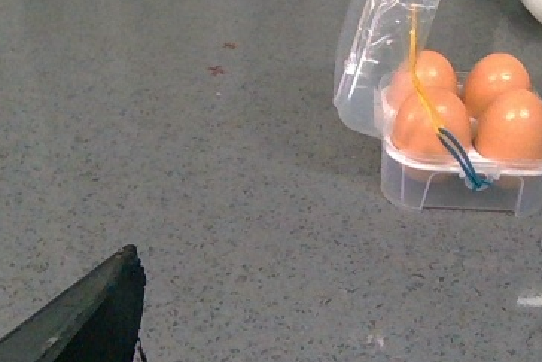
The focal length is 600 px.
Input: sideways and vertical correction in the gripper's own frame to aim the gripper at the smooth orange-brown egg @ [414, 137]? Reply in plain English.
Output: The sideways and vertical offset from the gripper's axis to the smooth orange-brown egg @ [414, 137] is 35 mm to the right and 86 mm down.
